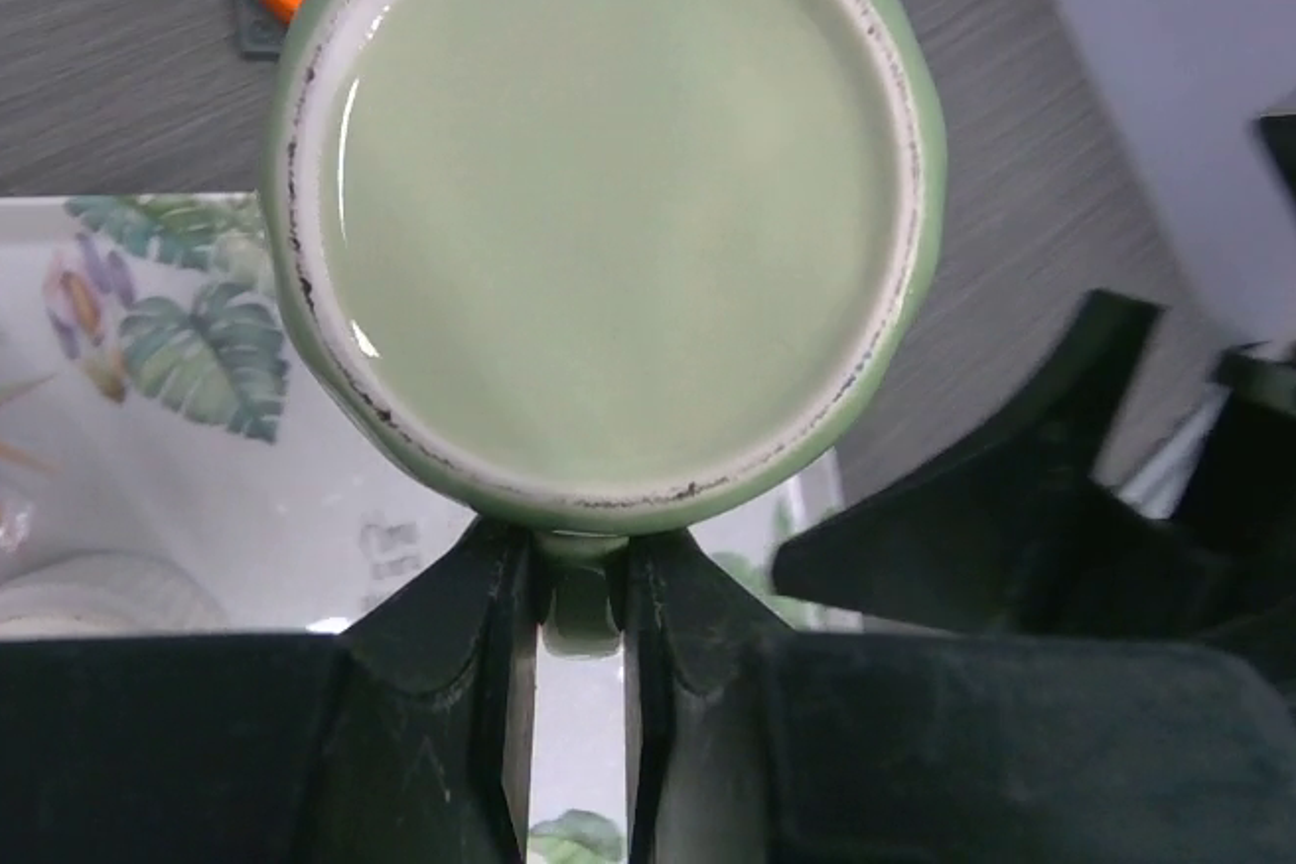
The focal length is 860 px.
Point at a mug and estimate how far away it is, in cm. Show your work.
Position in the image: (604, 192)
Endpoints: (271, 235), (937, 235)
Apparent span = 937 - 271 = 666 px
True span: about 7.5 cm
Distance = focal length * true span / apparent span = 860 * 7.5 / 666 = 9.7 cm
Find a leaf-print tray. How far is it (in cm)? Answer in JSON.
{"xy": [75, 312], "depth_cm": 30.9}
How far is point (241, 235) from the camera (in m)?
0.334
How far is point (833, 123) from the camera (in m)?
0.093
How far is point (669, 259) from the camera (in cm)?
9.5
